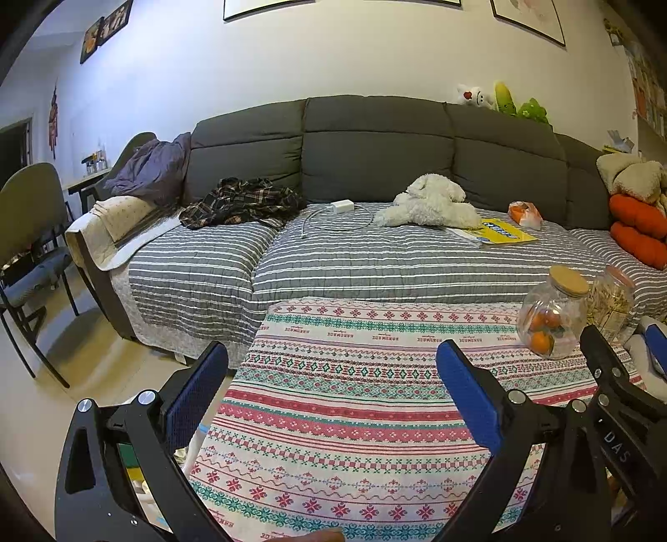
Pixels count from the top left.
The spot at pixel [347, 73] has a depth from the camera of 35.3 in.
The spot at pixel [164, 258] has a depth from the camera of 22.2 in.
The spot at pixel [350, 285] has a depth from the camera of 19.0 in.
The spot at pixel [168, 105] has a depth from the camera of 40.0 in.
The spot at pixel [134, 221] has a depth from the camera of 28.1 in.
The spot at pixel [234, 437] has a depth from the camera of 9.7 in.
